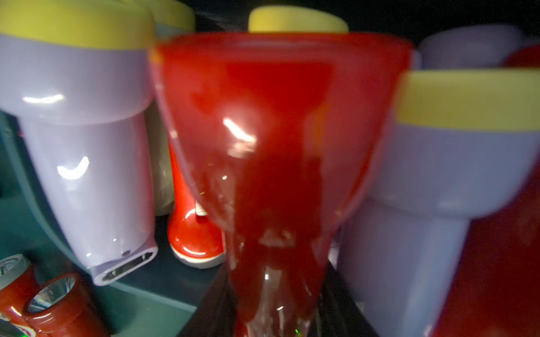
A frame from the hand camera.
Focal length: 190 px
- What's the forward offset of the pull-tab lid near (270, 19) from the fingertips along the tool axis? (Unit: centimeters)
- 2.7 centimetres
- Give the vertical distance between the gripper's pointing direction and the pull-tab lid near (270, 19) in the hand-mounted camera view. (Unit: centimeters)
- up by 10.2 centimetres
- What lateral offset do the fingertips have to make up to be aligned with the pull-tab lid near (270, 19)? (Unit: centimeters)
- left by 0.4 centimetres
